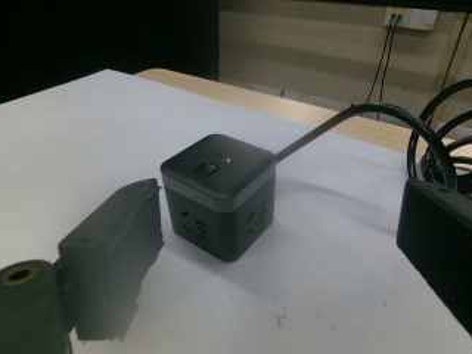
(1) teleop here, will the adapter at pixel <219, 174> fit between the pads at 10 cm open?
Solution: yes
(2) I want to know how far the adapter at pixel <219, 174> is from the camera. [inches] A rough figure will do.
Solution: 8 in
